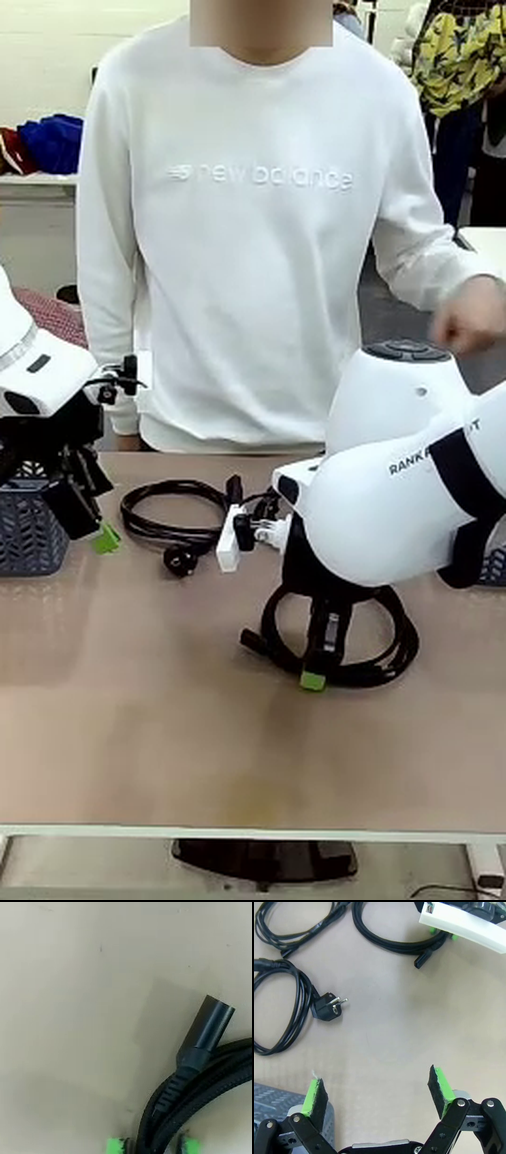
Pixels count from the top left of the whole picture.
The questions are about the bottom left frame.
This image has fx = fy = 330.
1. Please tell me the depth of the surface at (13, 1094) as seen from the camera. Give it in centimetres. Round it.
That's 16 centimetres.
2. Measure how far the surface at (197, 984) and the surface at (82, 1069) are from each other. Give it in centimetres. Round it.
Close to 7 centimetres.
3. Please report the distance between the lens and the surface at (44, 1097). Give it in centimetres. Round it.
Estimated at 16 centimetres.
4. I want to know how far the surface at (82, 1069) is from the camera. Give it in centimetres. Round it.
Its depth is about 15 centimetres.
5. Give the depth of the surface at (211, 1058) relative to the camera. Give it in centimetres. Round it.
Roughly 14 centimetres from the viewpoint.
